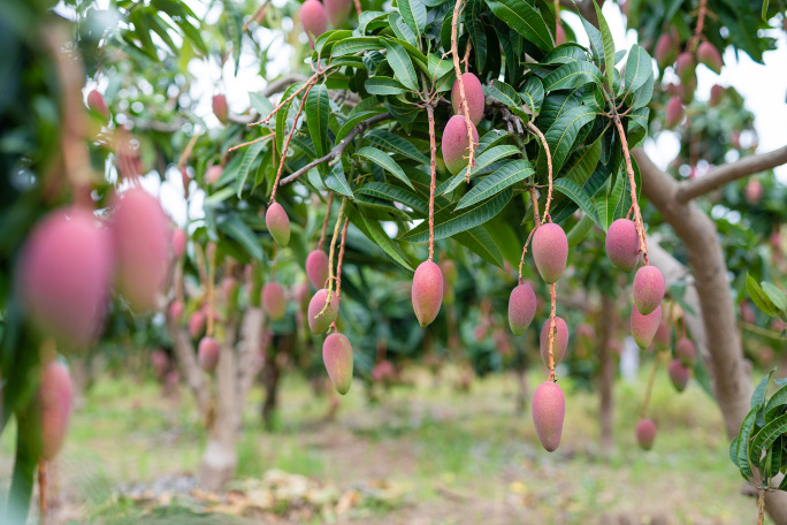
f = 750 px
Query: Estimate the depth separation of the tree branch @ (x=338, y=146) relative to the unripe mango @ (x=66, y=275). (Unit: centimetres) Leave out the unit.
Result: 56.0
Query: Estimate the depth separation of the fruit stalk @ (x=633, y=190) relative to the spot at (x=39, y=207). (Unit: centimetres) Leave out the unit.
Result: 34.6
Query: Estimate the depth separation of the mango leaf @ (x=459, y=219) relative to the spot at (x=10, y=364). (Unit: centimetres) Leave out the unit.
Result: 47.2
Query: How far back from the lens is the spot at (x=60, y=192) (centimetres)? Leave out the unit.
Result: 62.1
Query: Say how far the fruit stalk @ (x=633, y=190) is from the mango leaf @ (x=459, y=219). (Unit: centimetres) Leave out the unit.
Result: 25.5
